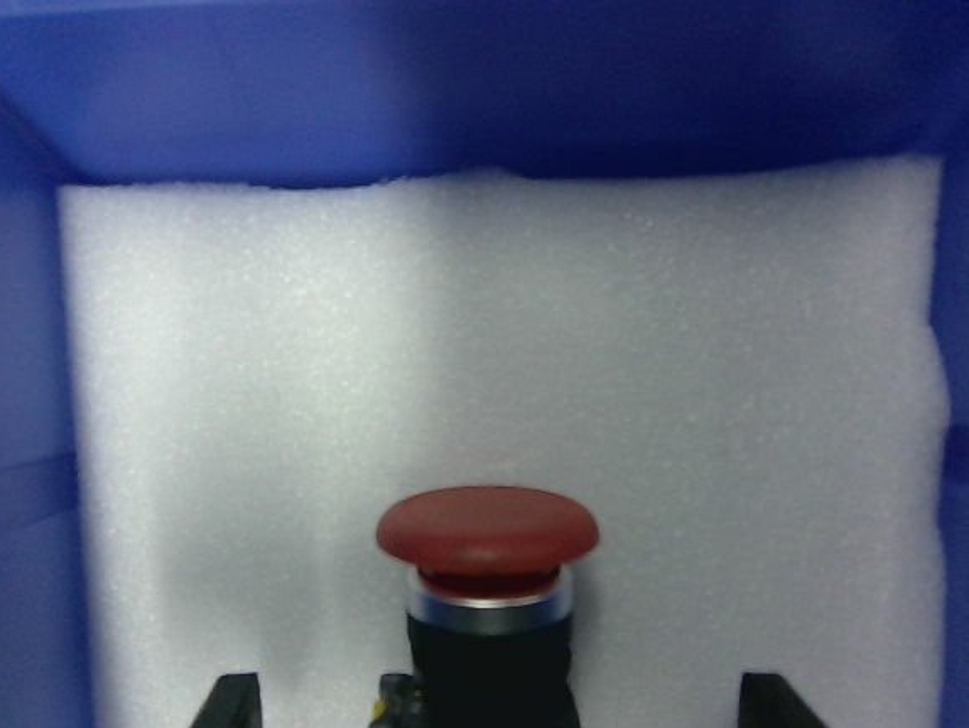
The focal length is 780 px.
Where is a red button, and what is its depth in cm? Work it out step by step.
Location: (463, 532)
Opposite edges: (377, 535), (596, 530)
Size in the image = sqrt((596 - 377)^2 + (535 - 530)^2) = 219 px
True size ≈ 3.8 cm
Depth = focal length * true size / size in the image = 780 * 3.8 / 219 = 13.5 cm
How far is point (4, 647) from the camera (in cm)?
13.7
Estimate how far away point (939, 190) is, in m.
0.15
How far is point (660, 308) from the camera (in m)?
0.15
